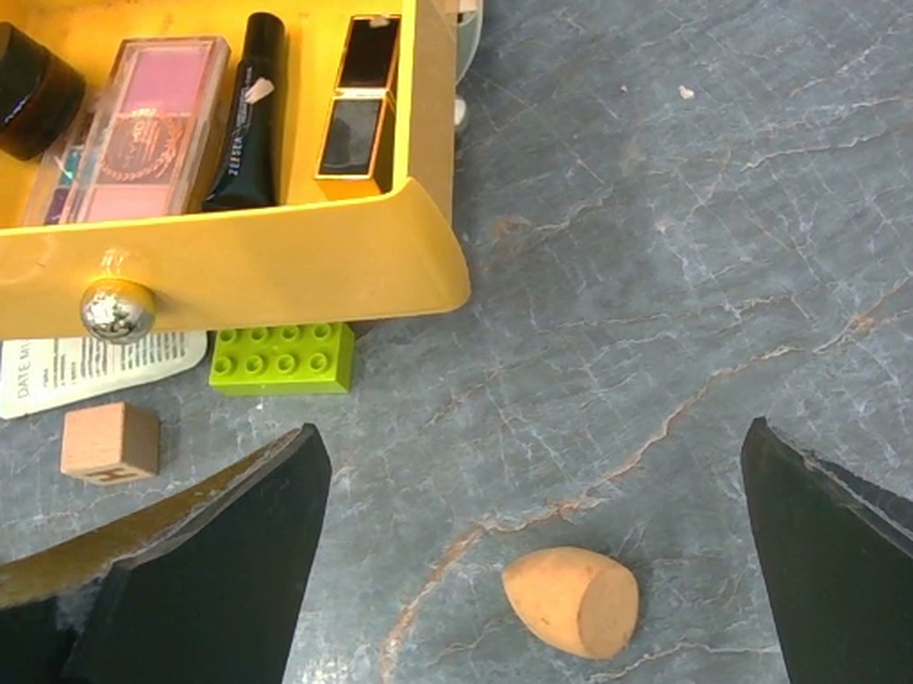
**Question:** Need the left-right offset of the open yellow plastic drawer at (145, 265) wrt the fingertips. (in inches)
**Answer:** From here, 4.9 in to the left.

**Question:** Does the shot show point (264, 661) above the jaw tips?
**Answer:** No.

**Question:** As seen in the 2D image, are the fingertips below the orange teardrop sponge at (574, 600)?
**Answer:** No.

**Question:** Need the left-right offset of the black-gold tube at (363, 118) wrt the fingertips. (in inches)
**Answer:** From here, 2.5 in to the left.

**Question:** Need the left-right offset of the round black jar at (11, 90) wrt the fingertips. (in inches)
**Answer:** From here, 8.0 in to the left.

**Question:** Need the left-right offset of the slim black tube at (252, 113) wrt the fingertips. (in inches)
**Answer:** From here, 4.4 in to the left.

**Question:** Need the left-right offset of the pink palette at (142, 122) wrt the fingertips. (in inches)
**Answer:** From here, 6.1 in to the left.

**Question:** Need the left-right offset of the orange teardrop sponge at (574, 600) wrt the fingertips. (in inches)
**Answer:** From here, 0.6 in to the right.

